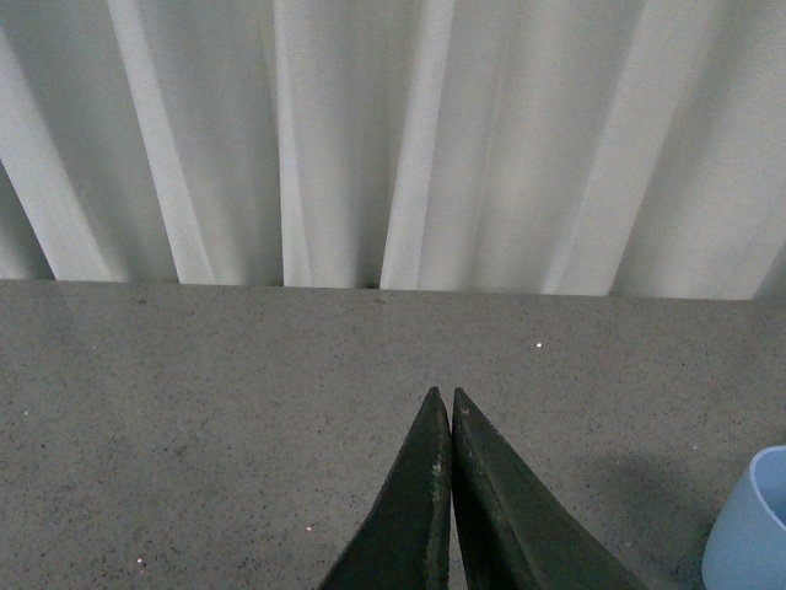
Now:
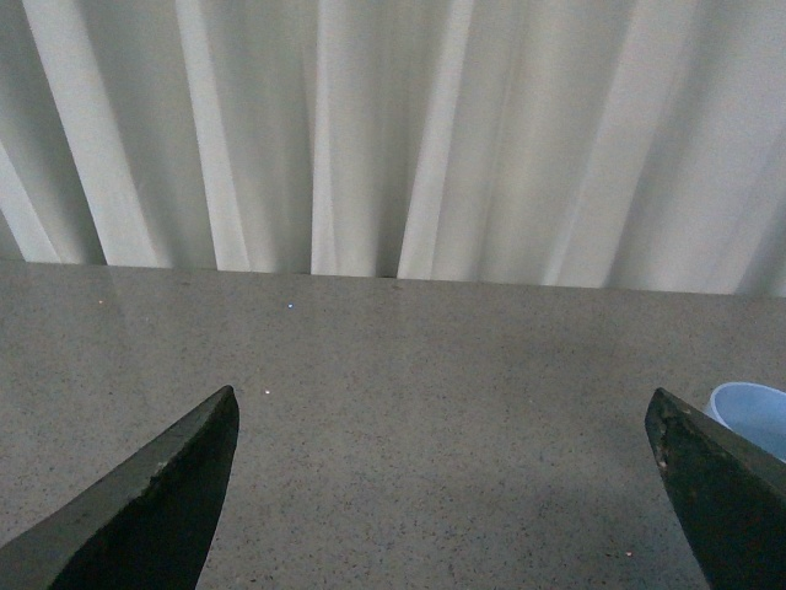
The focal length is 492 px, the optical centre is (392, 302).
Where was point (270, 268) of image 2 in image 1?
[238, 279]
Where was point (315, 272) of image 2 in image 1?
[287, 283]
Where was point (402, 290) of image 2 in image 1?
[384, 304]
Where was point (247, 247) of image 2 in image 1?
[209, 257]
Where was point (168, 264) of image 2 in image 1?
[124, 277]
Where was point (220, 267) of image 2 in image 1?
[182, 279]
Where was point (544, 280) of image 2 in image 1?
[544, 287]
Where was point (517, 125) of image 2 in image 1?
[512, 117]
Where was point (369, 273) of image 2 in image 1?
[348, 283]
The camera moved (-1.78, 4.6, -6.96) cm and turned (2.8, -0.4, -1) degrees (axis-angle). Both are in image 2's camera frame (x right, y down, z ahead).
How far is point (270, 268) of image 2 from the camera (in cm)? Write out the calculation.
Same point in image 1: (238, 279)
Lens distortion: small
Without the rotation = (238, 279) rotated by (-2.8, 0.4, 1) degrees = (242, 300)
Disparity in y = 300 - 268 = 32 px
Pixels from centre = 300 - 302 = -2 px
Depth = (focal length · move down - pixels from centre · move ahead) / disparity = (492 · 4.6 - (-2) · (-6.96)) / 32 = (2263.2 - 13.92) / 32 = 2249.28 / 32 = 70.3 cm
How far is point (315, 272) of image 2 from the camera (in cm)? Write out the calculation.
Same point in image 1: (287, 283)
Lens distortion: small
Without the rotation = (287, 283) rotated by (-2.8, 0.4, 1) degrees = (291, 305)
Disparity in y = 305 - 272 = 33 px
Pixels from centre = 305 - 302 = 3 px
Depth = (focal length · move down - pixels from centre · move ahead) / disparity = (492 · 4.6 - 3 · (-6.96)) / 33 = (2263.2 - (-20.88)) / 33 = 2284.08 / 33 = 69.2 cm
